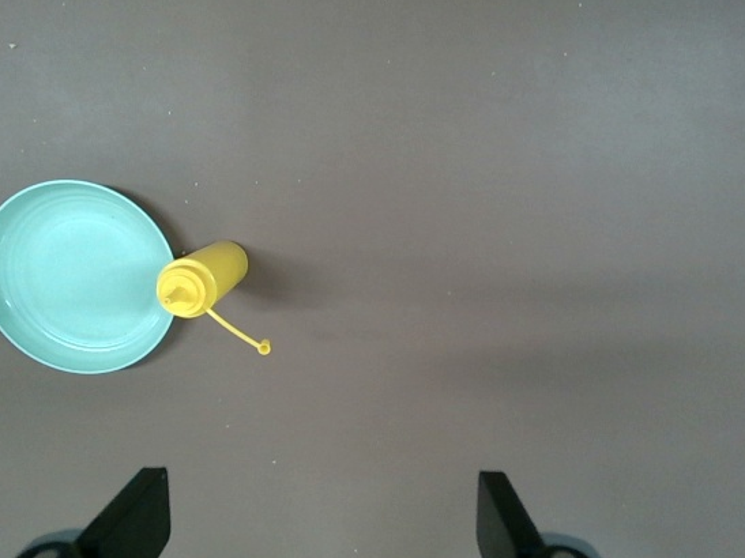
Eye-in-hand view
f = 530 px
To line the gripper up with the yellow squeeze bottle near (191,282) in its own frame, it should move 11.7 centimeters left and 3.8 centimeters up.
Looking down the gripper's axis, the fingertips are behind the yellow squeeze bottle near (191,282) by 24.2 centimeters.
